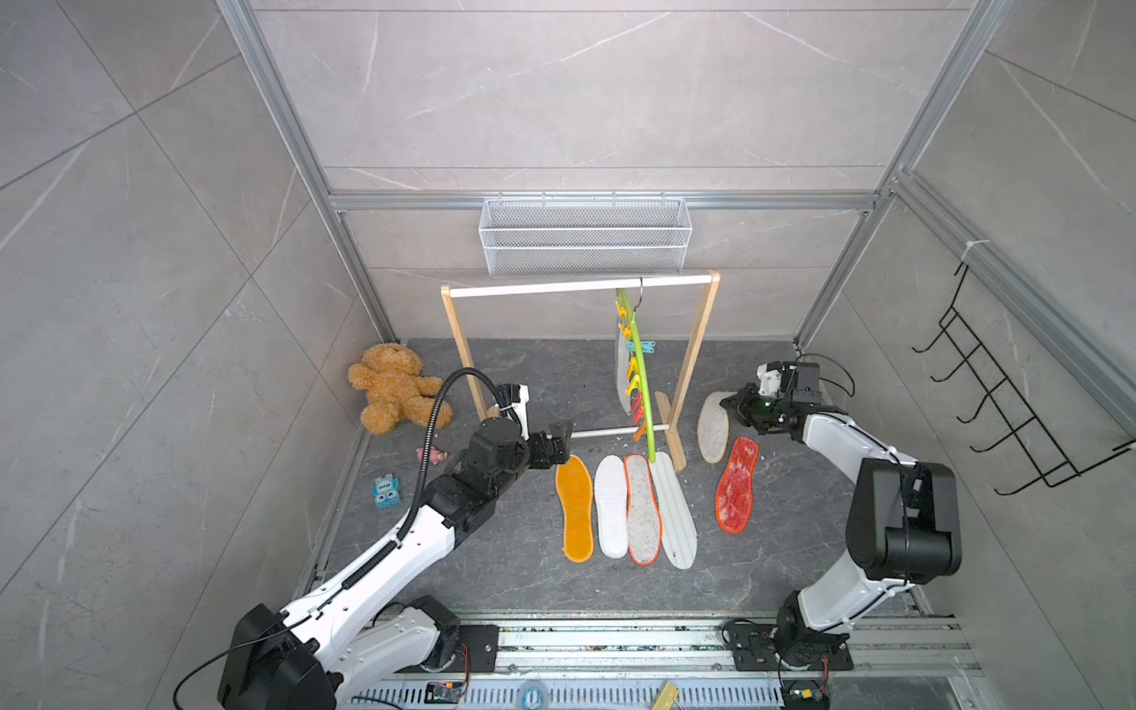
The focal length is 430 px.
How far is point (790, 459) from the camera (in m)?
1.007
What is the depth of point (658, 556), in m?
0.852
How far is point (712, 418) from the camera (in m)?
0.954
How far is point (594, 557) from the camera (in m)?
0.854
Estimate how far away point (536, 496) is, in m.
0.936
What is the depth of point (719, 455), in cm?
90.4
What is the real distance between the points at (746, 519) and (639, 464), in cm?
24.6
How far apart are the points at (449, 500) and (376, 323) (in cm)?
79.9
